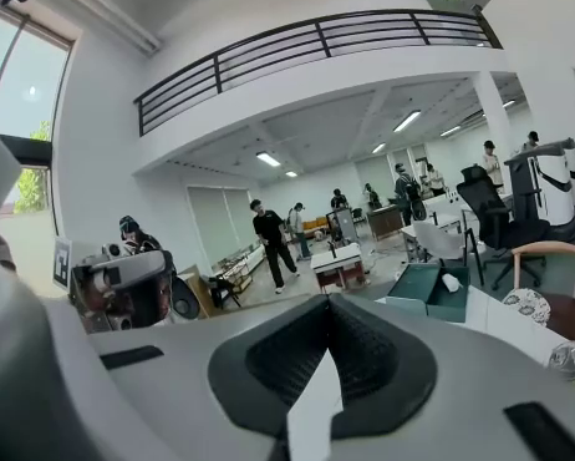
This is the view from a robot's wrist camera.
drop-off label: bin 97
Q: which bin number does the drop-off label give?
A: bin 97
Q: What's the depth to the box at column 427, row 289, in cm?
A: 50 centimeters.
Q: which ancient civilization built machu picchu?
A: the inca
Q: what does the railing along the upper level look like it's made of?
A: it looks like it's made of black painted metal.
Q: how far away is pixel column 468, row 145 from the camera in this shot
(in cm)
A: 390 centimeters or so.
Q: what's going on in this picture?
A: it's a wide view from a robot gripper of a bright, high-ceilinged workspace where several people are standing around among desks, chairs and equipment.
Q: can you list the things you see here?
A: there's a black gripper up close, several people, a black office chair, white tables, a green open container, a balcony railing and some ceiling lights.
